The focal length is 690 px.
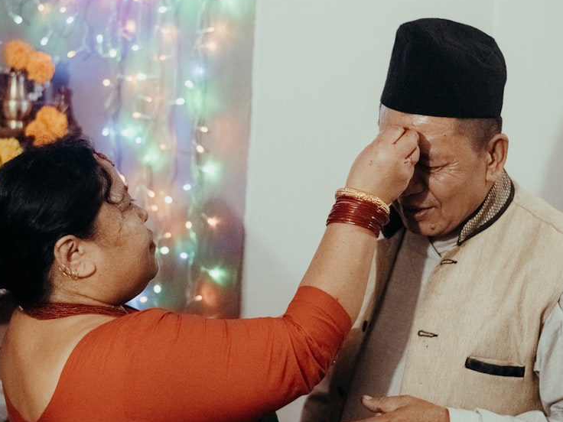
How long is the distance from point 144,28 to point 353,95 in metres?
1.02

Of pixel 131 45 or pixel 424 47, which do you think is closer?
pixel 424 47

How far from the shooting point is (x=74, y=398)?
1.18m

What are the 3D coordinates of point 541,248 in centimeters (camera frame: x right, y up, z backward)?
(56, -8, -151)

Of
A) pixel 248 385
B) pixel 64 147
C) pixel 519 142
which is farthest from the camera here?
pixel 519 142

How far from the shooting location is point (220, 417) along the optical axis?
1.17 metres

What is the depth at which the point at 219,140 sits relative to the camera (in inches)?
127

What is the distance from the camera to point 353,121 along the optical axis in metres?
3.12

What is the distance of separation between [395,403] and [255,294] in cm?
192

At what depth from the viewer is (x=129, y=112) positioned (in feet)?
10.5

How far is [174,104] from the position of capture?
10.5 feet

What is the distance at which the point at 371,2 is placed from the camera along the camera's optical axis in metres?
3.04

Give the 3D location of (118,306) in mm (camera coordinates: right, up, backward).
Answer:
(-329, -193, -1383)

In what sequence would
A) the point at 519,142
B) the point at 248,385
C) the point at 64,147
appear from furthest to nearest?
the point at 519,142 > the point at 64,147 > the point at 248,385

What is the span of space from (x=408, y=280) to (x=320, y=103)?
153cm

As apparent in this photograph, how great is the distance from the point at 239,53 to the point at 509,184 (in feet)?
5.96

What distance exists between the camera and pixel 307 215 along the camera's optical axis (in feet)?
10.5

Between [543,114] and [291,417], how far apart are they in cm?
173

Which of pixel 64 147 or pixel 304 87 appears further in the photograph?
pixel 304 87

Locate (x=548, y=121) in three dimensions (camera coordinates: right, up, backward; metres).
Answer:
(1.00, 0.34, -2.60)

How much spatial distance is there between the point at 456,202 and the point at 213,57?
6.25 feet

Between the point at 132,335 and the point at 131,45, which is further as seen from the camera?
the point at 131,45

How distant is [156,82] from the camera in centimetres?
318
